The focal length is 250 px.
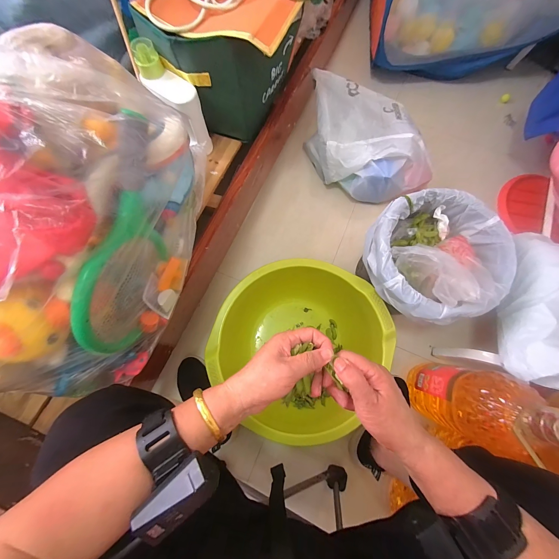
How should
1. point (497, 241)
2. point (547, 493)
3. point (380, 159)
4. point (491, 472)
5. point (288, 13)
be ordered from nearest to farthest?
point (547, 493) < point (491, 472) < point (288, 13) < point (497, 241) < point (380, 159)

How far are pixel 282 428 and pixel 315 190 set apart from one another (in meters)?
0.75

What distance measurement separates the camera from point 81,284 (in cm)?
31.7

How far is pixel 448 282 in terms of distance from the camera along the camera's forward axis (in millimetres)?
468

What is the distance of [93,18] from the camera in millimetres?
550

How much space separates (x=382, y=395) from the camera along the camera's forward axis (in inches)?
10.26

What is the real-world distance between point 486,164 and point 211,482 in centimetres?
137.2

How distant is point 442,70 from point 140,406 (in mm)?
1443

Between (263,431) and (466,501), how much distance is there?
386mm

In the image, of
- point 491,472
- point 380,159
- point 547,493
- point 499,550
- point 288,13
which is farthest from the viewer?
point 380,159

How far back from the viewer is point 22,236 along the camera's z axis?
0.816ft

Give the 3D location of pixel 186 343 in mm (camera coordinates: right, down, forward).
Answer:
(-282, 195, 767)

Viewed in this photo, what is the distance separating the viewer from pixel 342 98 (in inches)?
31.09

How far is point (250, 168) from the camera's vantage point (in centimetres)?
65.2

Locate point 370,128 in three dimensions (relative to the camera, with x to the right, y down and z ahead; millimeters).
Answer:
(277, -462, 774)

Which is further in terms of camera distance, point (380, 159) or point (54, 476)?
point (380, 159)

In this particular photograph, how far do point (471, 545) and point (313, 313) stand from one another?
564 millimetres

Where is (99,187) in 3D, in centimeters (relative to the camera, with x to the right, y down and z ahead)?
(-24.5, -12.5, 34.4)

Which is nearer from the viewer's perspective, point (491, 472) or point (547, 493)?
point (547, 493)

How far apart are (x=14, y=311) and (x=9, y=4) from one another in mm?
693

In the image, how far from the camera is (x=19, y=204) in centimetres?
24.4

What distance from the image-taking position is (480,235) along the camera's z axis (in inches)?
23.12

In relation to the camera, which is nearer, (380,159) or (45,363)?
(45,363)
